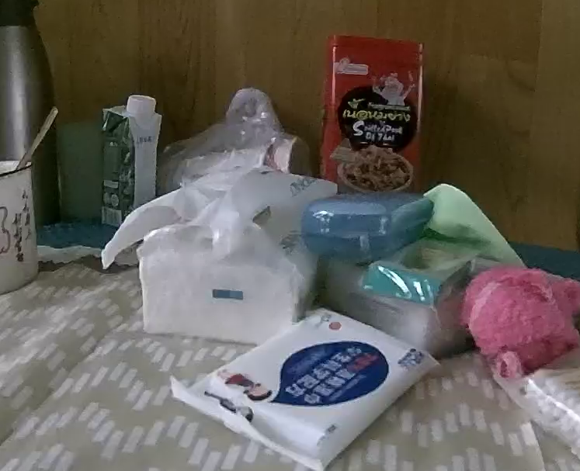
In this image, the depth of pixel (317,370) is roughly 23.6 cm.
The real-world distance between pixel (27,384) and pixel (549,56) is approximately 55.7 cm.
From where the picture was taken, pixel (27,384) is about 22.7 cm away.
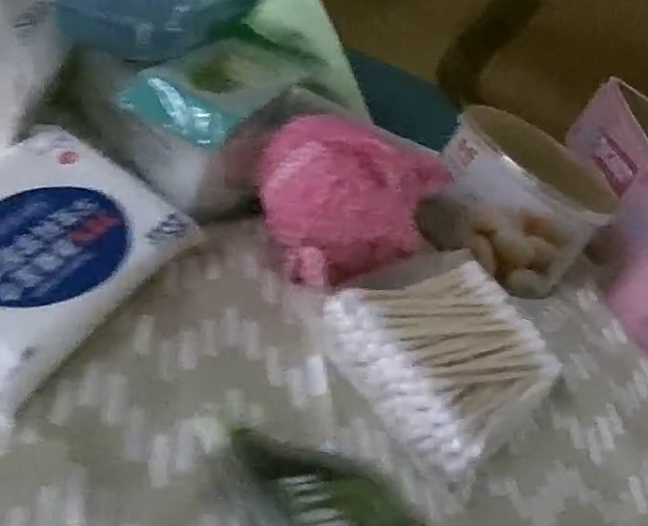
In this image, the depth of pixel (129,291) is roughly 18.8 cm.
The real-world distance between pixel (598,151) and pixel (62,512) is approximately 42.0 cm.
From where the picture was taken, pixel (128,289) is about 18.7 cm away.
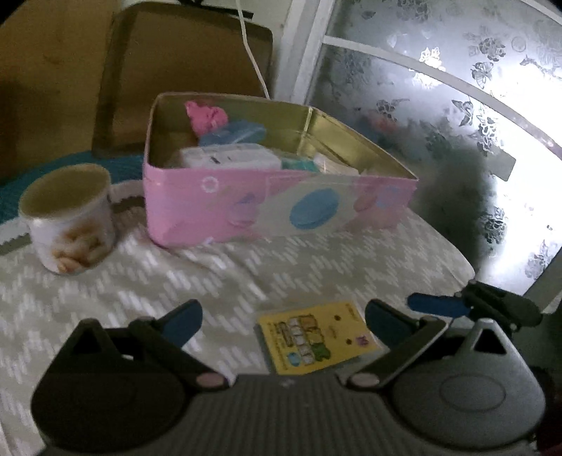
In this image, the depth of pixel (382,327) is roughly 10.6 cm.
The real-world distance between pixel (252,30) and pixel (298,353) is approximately 54.7 cm.
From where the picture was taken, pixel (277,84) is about 54.4 cm away.
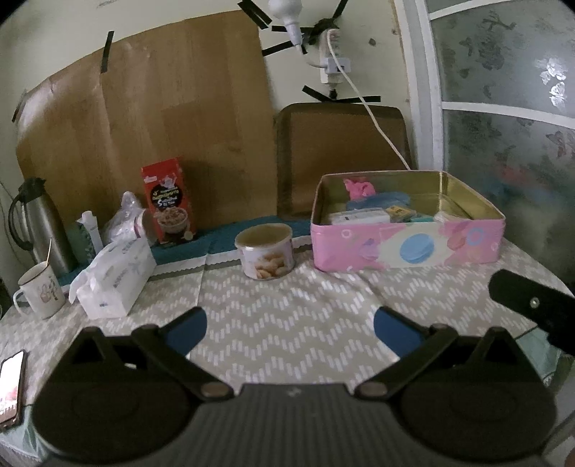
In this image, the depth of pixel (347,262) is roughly 34.6 cm.
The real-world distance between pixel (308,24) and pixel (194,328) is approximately 68.4 cm.
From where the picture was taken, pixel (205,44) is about 45.4 cm away.
